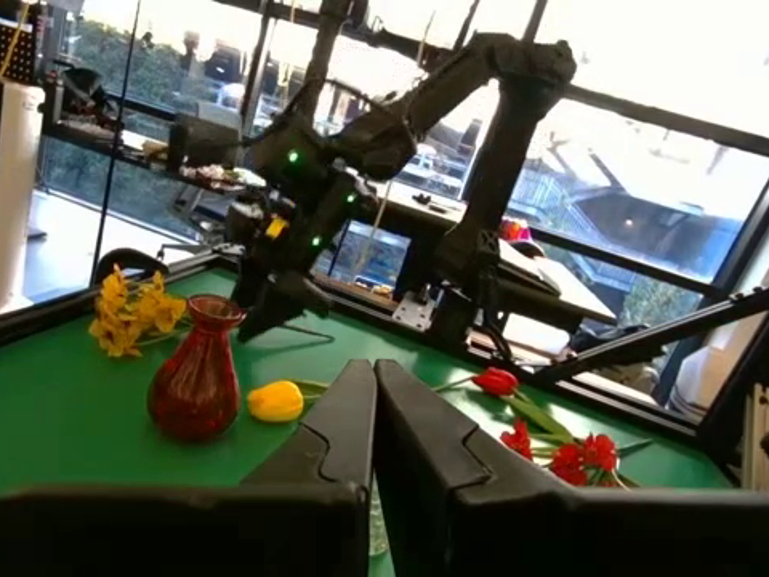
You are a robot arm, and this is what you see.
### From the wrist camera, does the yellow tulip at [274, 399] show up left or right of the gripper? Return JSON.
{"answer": "left"}

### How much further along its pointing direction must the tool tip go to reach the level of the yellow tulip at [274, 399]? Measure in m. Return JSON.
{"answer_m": 0.277}

